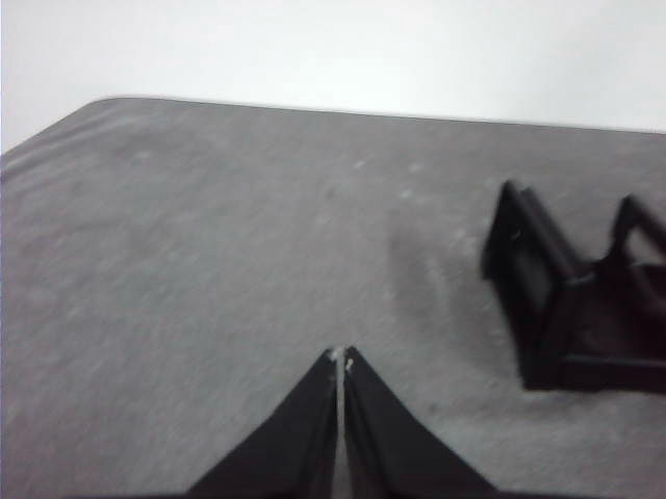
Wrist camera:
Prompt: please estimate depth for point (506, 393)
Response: 0.27 meters

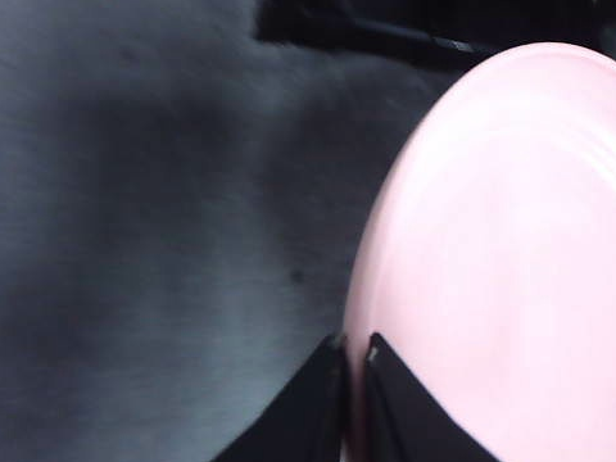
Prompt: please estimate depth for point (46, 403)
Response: 0.22 meters

